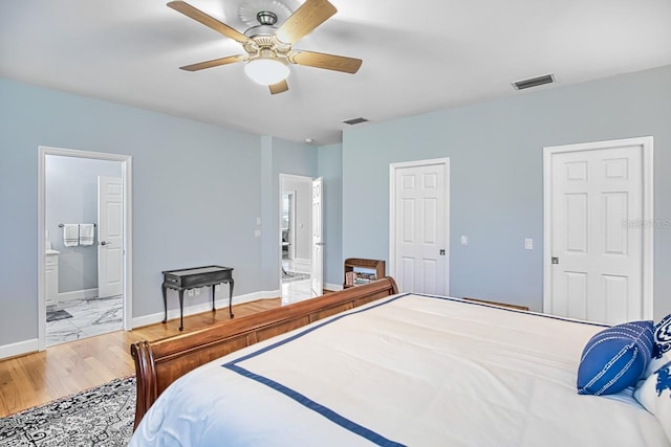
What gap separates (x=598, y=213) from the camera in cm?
340

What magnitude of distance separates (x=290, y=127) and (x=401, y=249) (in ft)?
7.61

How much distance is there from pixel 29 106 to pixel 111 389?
2.80 metres

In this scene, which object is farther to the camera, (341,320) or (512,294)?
(512,294)

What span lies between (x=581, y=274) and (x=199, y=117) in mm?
4718

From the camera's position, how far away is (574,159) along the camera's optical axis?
11.6 feet

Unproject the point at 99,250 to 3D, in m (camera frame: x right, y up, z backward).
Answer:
(-3.73, -0.43, -5.55)

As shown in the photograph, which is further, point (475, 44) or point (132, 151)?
point (132, 151)

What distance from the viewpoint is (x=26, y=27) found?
7.77 ft

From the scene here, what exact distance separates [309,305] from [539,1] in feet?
7.61

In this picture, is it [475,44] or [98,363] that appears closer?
[475,44]

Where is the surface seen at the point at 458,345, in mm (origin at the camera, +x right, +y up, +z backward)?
(590, -588, -1687)

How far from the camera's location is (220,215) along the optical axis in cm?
506

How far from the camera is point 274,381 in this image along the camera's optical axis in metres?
1.31

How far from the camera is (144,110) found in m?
4.20

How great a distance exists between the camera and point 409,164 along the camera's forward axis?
181 inches

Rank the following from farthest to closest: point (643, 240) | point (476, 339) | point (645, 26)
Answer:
point (643, 240), point (645, 26), point (476, 339)

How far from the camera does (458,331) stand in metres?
1.93

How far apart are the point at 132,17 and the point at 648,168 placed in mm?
4245

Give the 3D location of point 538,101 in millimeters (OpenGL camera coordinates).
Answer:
(2100, 1270, -3645)

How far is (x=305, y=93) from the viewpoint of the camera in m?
3.68

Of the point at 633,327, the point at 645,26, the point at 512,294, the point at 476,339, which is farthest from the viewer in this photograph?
the point at 512,294

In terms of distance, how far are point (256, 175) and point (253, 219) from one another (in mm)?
695
